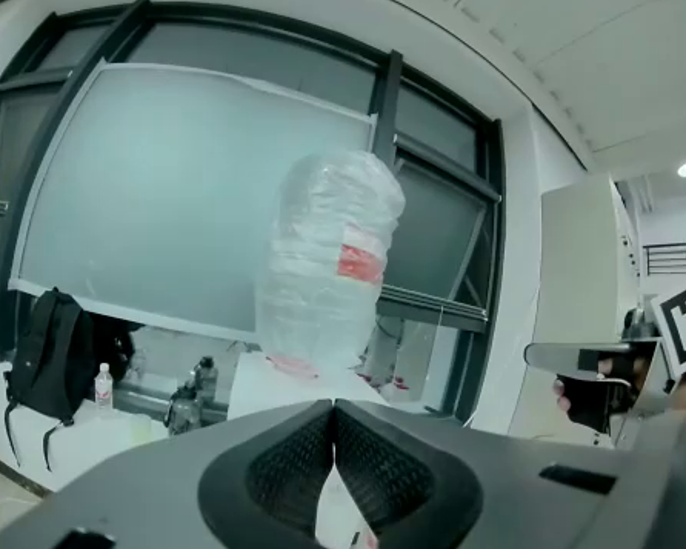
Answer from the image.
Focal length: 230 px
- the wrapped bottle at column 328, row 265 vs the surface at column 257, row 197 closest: wrapped bottle at column 328, row 265
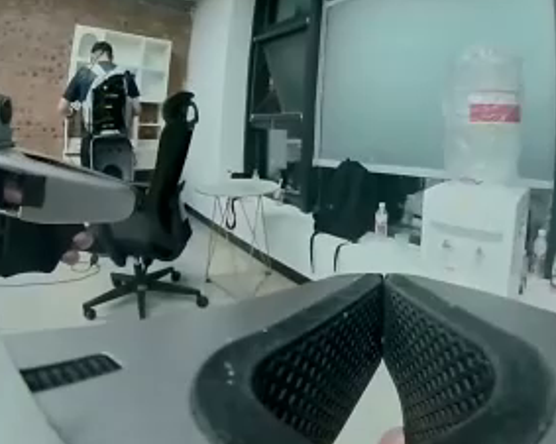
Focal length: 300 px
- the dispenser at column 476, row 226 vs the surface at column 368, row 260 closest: dispenser at column 476, row 226
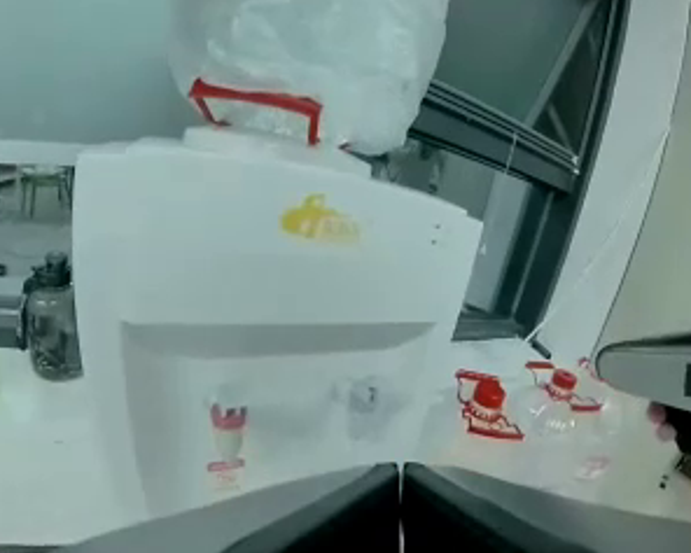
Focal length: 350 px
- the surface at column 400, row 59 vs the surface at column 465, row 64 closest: surface at column 400, row 59
